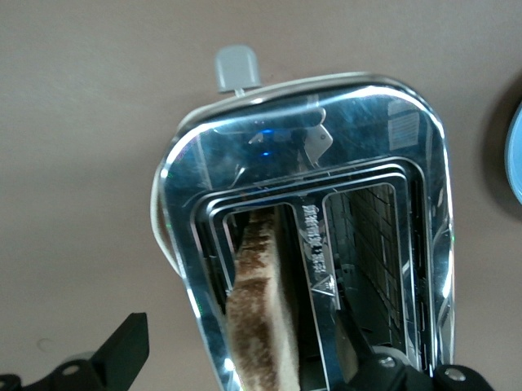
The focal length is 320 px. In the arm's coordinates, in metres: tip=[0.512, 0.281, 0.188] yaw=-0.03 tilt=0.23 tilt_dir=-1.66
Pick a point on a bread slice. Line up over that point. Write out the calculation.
Bread slice: pixel (259, 317)
Where the gripper would land: (243, 318)
Offset right in the picture ≈ 0.010 m
Offset up in the picture ≈ 0.014 m
Picture right, in the arm's axes = (cos(yaw), sin(yaw)) = (cos(-0.03), sin(-0.03)) = (1.000, -0.030)
Picture up, in the arm's axes = (-sin(yaw), cos(yaw)) = (0.030, 1.000)
Move = offset right × picture right + offset up × picture up = 0.010 × (1.000, -0.030) + 0.014 × (0.030, 1.000) = (0.010, 0.014) m
Goal = tip + move = (0.512, 0.281) + (0.010, 0.014) = (0.522, 0.295) m
Length of the move = √(0.010² + 0.014²) = 0.017 m
Lined up already (within 0.02 m)? 0.017 < 0.02, so yes
